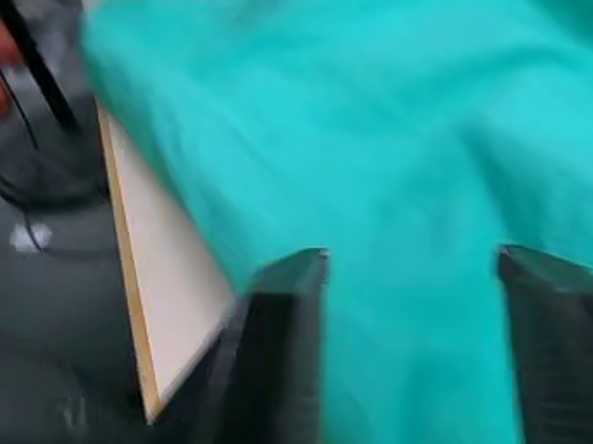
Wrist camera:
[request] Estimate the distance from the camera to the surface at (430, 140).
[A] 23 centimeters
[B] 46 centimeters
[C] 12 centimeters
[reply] A
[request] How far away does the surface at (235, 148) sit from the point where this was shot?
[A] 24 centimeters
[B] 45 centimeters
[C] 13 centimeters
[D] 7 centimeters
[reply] A
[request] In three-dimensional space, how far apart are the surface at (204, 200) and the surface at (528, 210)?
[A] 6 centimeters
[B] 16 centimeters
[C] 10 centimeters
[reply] C
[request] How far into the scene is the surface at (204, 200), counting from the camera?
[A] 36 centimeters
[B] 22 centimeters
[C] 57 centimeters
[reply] B
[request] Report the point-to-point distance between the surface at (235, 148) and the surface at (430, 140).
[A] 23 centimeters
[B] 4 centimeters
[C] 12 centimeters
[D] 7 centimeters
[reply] D
